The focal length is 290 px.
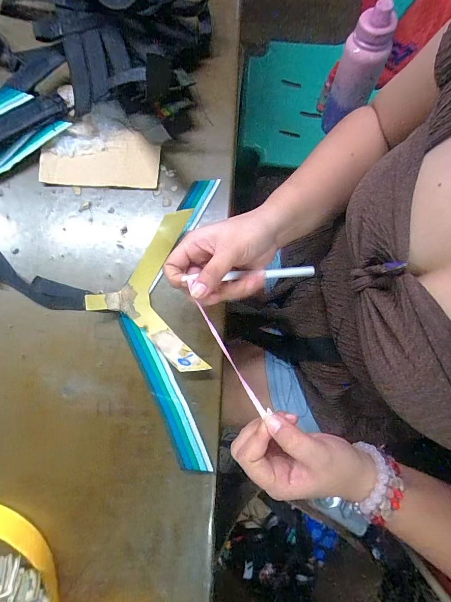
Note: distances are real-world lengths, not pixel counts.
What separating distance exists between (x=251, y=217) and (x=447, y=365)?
0.190m

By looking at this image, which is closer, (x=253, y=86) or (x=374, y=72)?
(x=374, y=72)

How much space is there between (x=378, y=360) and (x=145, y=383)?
24.2 cm

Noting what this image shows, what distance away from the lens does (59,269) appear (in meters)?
0.360

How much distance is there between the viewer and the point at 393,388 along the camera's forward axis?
0.729 ft

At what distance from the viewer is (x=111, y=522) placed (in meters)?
0.310

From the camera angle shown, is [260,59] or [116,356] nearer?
[116,356]

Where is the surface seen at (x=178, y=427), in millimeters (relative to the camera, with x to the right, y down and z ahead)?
(-52, 140, 324)

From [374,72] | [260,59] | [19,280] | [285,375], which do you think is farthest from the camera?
[260,59]

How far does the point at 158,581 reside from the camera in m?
0.301

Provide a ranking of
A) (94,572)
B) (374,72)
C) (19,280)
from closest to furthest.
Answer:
(94,572) < (19,280) < (374,72)

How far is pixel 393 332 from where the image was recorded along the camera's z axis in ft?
0.711

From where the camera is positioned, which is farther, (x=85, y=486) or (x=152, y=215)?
(x=152, y=215)

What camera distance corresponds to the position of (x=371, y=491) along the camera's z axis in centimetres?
23.7

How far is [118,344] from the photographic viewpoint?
0.345 m

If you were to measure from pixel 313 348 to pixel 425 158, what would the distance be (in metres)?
0.254

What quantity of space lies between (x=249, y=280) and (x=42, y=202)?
305mm

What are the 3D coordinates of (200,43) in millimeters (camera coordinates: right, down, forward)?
(-35, -362, 410)

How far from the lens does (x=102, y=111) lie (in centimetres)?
39.0

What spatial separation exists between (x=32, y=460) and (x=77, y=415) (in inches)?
2.59

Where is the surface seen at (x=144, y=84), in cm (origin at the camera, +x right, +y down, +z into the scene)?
(-9.8, -26.0, 35.1)

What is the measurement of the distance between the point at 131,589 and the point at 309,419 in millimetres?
285

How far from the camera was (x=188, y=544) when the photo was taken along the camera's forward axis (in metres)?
0.307
